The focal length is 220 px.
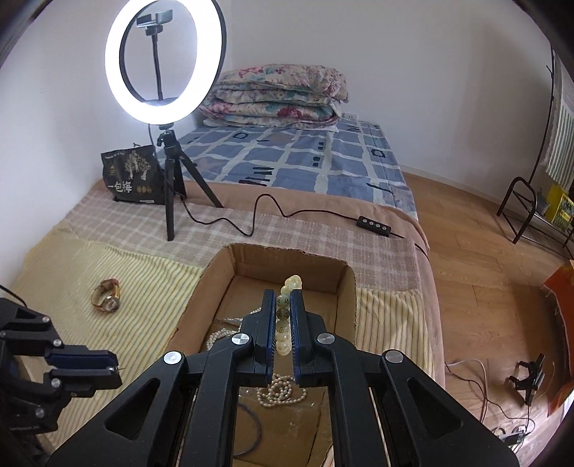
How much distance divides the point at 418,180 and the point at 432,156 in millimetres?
216

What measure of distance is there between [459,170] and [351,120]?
0.92 metres

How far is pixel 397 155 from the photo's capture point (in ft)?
4.33

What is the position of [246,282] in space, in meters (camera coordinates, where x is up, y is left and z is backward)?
(-0.062, 0.050, -0.308)

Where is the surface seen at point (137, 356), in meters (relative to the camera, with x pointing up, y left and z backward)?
(-0.156, 0.194, -0.218)

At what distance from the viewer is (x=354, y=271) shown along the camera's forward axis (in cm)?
33.4

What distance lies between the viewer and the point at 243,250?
28.9 cm

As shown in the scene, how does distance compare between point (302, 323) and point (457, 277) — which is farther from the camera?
point (457, 277)

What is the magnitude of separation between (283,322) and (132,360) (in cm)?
25.0

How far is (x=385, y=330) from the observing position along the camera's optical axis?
9.87 inches

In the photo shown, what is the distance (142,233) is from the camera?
0.40 meters

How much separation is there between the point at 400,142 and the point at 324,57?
758mm

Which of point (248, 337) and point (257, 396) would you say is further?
point (257, 396)

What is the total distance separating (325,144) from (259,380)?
0.86m

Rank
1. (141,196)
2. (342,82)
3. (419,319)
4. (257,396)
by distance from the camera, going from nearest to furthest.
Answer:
(257,396) < (419,319) < (141,196) < (342,82)

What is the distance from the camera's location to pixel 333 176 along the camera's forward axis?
591 mm

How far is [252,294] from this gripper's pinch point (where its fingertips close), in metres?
0.17

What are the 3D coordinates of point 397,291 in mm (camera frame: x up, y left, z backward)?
(-79, -172, -291)

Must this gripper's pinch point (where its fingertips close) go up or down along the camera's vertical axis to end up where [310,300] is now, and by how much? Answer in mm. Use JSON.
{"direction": "down", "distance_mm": 45}

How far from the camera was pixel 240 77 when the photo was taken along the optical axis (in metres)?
0.81

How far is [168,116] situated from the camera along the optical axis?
0.914ft

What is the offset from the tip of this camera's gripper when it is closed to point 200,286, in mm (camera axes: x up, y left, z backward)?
(-18, 95, -108)

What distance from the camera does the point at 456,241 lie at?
855 millimetres

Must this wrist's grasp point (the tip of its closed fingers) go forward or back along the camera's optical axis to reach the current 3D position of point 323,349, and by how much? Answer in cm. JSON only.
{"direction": "back", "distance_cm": 5.6}

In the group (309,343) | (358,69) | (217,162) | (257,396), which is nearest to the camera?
(309,343)

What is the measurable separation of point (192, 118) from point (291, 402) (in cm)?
125.4

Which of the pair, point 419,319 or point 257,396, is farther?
point 419,319
